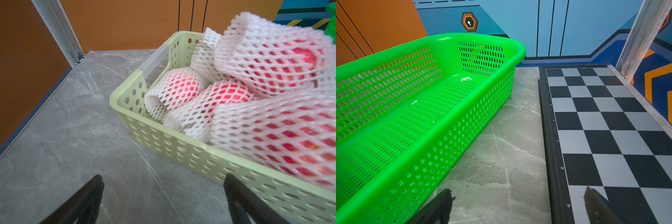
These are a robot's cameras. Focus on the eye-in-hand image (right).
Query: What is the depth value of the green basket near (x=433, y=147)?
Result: 148 mm
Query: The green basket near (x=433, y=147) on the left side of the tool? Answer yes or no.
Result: Yes
